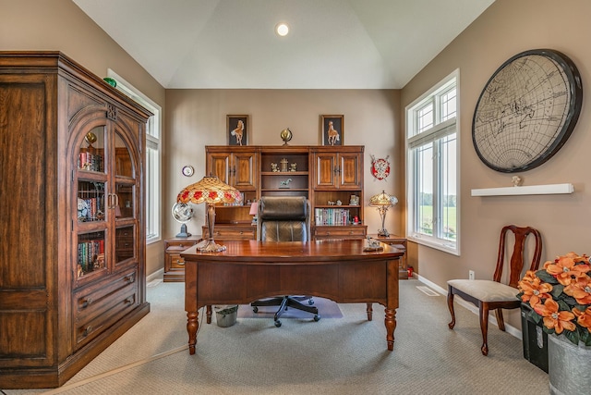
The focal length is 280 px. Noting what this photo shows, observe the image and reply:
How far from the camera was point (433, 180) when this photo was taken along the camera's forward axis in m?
3.82

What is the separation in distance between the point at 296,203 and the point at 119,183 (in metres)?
1.69

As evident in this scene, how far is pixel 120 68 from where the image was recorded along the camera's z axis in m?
3.42

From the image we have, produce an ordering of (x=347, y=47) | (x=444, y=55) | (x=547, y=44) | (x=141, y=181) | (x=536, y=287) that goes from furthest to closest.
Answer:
(x=347, y=47), (x=444, y=55), (x=141, y=181), (x=547, y=44), (x=536, y=287)

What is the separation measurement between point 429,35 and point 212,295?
3.76 m

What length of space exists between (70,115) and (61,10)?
1.37 metres

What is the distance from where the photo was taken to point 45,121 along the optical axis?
182 centimetres

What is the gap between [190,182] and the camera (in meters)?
4.66

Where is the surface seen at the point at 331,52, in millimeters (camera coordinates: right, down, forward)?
(549, -2180, 4242)

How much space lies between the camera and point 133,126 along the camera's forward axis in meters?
2.76

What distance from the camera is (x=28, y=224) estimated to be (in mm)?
1825

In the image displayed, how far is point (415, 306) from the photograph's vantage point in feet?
10.2

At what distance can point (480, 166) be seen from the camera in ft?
9.34

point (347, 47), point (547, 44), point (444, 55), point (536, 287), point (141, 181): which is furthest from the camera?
point (347, 47)

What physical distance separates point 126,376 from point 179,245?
7.58ft

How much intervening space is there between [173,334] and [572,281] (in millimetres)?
2804

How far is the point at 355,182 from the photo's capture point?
4.41 meters

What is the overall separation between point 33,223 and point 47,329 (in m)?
0.69

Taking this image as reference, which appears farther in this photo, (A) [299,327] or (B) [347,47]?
(B) [347,47]

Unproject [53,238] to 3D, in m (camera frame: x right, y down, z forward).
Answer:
(-1.57, 0.26, 1.83)

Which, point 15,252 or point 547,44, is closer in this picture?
point 15,252

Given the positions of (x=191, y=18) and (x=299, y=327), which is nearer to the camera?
(x=299, y=327)

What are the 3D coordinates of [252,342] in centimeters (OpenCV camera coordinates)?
(-35, 120, 233)
